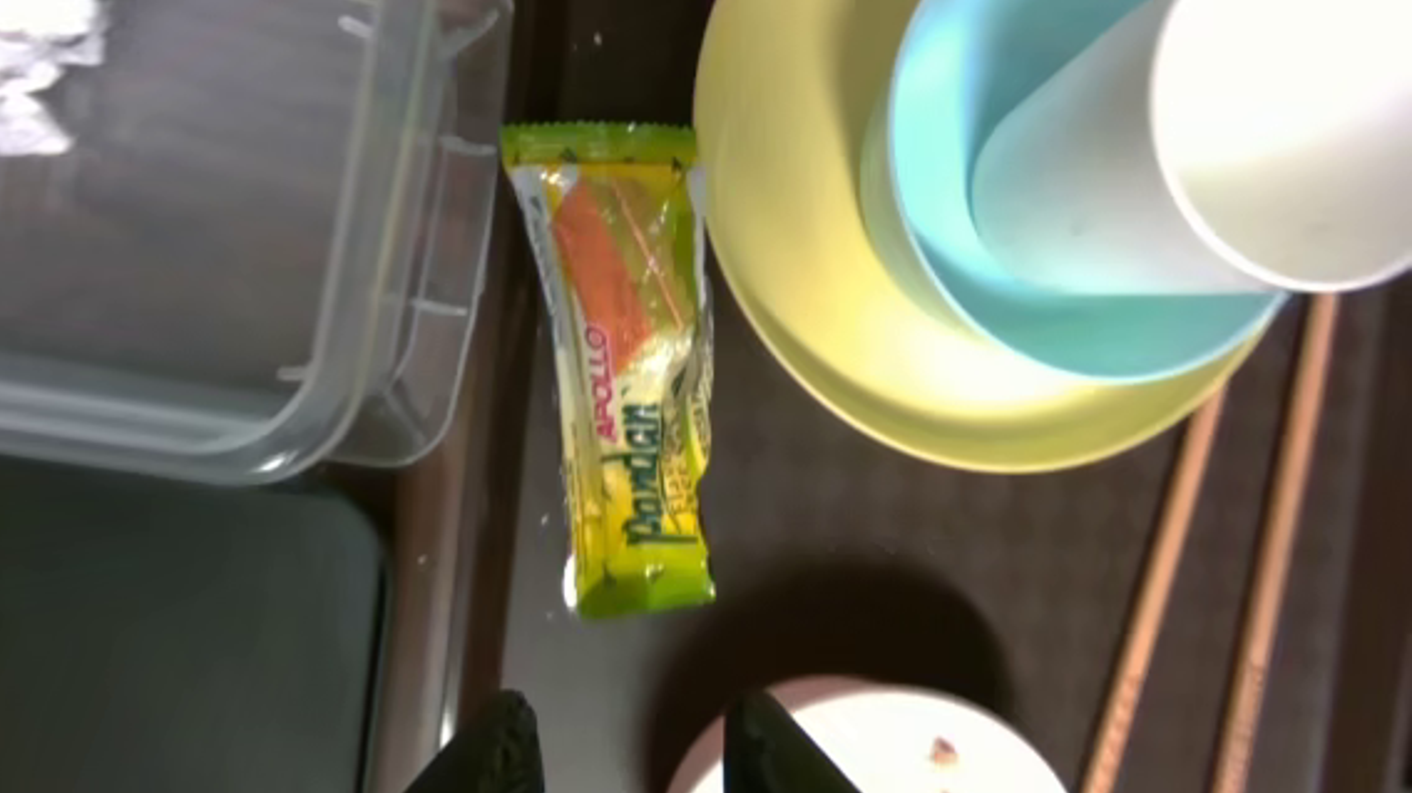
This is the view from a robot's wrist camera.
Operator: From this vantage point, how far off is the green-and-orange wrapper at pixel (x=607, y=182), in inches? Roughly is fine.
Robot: 8
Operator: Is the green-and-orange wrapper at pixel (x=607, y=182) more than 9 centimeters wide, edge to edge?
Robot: No.
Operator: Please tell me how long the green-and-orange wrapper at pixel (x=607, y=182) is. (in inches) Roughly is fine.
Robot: 5
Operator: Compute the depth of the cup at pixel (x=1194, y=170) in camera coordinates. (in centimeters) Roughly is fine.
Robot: 17
